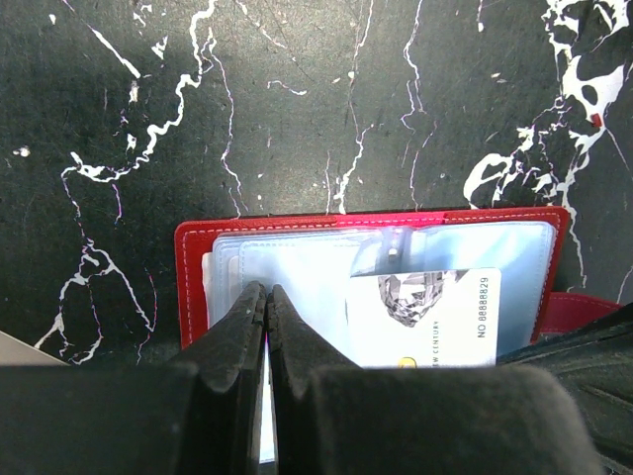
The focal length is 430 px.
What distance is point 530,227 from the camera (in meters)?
0.183

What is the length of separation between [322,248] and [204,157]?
0.173 feet

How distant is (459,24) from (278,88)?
65mm

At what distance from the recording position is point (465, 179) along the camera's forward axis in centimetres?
17.1

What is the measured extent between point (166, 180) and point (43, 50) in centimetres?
5.0

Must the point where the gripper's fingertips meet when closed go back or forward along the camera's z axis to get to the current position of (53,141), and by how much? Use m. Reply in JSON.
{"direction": "back", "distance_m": 0.026}

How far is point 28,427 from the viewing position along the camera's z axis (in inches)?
1.12

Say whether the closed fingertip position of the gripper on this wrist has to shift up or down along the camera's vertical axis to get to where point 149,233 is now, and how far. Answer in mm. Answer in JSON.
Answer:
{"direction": "up", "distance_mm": 21}

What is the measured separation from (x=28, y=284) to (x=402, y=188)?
0.137m

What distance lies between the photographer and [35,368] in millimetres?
31

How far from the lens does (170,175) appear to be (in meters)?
0.137

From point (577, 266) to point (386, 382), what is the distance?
0.674 feet

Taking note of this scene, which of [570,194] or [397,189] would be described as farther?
[570,194]

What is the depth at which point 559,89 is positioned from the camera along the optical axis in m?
0.169

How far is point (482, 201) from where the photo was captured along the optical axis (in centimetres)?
17.7

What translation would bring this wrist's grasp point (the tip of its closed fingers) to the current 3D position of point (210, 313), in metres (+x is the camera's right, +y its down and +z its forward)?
(-0.022, 0.009, 0.009)

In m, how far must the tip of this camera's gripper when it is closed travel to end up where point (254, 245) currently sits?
0.017

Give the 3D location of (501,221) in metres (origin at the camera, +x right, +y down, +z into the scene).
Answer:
(0.075, -0.007, 0.182)

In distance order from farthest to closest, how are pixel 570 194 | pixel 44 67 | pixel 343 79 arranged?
1. pixel 570 194
2. pixel 343 79
3. pixel 44 67

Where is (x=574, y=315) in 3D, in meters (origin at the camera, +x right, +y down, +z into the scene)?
(0.117, 0.035, 0.206)

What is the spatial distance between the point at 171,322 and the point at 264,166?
68 millimetres

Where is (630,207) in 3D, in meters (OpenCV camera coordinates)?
(0.137, -0.013, 0.202)

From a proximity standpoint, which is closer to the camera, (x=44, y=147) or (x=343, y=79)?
(x=44, y=147)

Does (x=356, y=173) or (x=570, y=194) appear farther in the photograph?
(x=570, y=194)

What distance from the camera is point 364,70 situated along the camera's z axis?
0.144 metres

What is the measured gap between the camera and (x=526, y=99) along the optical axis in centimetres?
16.6

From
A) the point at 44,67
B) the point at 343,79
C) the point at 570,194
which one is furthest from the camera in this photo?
the point at 570,194
